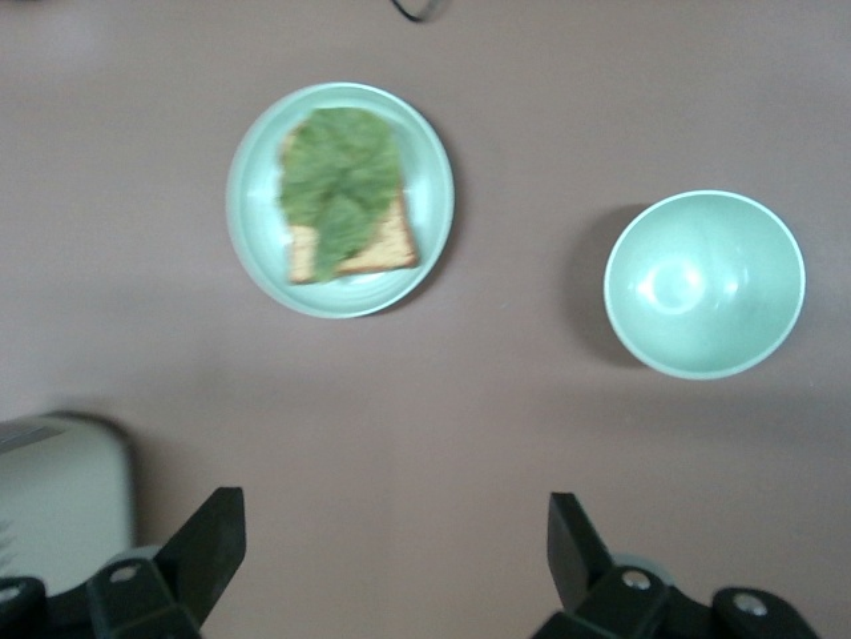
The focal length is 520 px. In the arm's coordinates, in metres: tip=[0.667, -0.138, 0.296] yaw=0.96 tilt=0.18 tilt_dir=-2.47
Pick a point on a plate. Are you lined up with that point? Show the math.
Plate: at (253, 201)
Going straight down, the gripper lands at: (476, 381)
Offset right in the picture ≈ -0.196 m
Offset up in the picture ≈ 0.164 m
Picture right, in the arm's axes = (cos(yaw), sin(yaw)) = (cos(0.96), sin(0.96)) = (0.574, 0.819)
Picture up, in the arm's axes = (-sin(yaw), cos(yaw)) = (-0.819, 0.574)
Move = offset right × picture right + offset up × picture up = -0.196 × (0.574, 0.819) + 0.164 × (-0.819, 0.574) = (-0.247, -0.066) m
New position = tip + move = (0.667, -0.138) + (-0.247, -0.066) = (0.420, -0.204) m
Length of the move = √((-0.247)² + (-0.066)²) = 0.256 m
Lined up (within 0.02 m)? 0.256 ≥ 0.02, so no
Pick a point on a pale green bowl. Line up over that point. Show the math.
Pale green bowl: at (705, 281)
Going straight down, the gripper lands at: (476, 381)
Offset right in the picture ≈ 0.185 m
Offset up in the picture ≈ 0.083 m
Picture right, in the arm's axes = (cos(yaw), sin(yaw)) = (cos(0.96), sin(0.96)) = (0.574, 0.819)
Picture up, in the arm's axes = (-sin(yaw), cos(yaw)) = (-0.819, 0.574)
Move = offset right × picture right + offset up × picture up = 0.185 × (0.574, 0.819) + 0.083 × (-0.819, 0.574) = (0.038, 0.199) m
New position = tip + move = (0.667, -0.138) + (0.038, 0.199) = (0.705, 0.061) m
Length of the move = √(0.038² + 0.199²) = 0.203 m
Lined up already (within 0.02 m)? 0.203 ≥ 0.02, so no
